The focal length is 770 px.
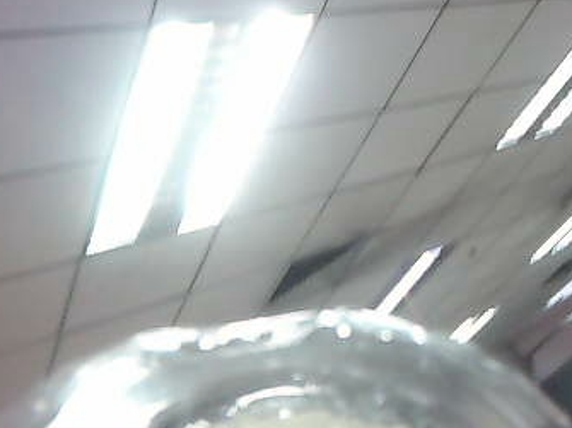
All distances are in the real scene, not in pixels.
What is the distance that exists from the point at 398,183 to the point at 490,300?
10.313 ft

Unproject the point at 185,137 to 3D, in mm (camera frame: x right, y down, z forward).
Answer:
(-314, -244, 2507)

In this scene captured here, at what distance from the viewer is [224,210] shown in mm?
3016

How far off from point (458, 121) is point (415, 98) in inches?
17.67

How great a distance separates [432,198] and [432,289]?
1.524 m

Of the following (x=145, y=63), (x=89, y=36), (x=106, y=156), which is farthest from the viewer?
(x=106, y=156)

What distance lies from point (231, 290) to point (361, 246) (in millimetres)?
746

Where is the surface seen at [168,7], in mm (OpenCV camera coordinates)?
(-295, -523, 2000)

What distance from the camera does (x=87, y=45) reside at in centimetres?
198.5

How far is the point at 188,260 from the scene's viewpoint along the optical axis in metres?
3.198

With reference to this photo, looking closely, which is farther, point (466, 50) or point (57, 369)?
point (57, 369)

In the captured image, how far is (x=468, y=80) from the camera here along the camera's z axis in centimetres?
308.4

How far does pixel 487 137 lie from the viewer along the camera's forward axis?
11.980ft

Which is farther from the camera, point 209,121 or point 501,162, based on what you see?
point 501,162

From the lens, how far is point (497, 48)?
2976 mm

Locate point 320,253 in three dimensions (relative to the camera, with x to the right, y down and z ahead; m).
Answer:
(0.168, 0.194, 3.838)

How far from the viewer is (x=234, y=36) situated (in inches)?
86.66

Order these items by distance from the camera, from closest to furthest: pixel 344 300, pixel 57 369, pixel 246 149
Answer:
pixel 246 149, pixel 57 369, pixel 344 300

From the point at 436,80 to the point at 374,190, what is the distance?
2.403ft

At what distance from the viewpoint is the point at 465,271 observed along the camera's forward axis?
17.578 ft

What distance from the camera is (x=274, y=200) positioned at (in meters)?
3.141

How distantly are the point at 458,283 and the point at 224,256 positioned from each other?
8.710 feet

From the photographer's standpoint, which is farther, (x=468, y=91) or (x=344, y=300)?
(x=344, y=300)
